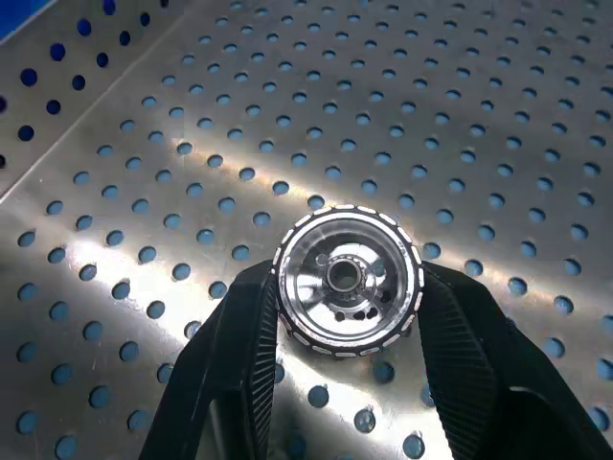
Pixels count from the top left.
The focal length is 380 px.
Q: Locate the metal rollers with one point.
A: 347,281
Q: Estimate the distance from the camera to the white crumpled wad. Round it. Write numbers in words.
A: Not in the image.
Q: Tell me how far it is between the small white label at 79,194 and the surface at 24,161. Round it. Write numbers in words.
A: Not in this picture.
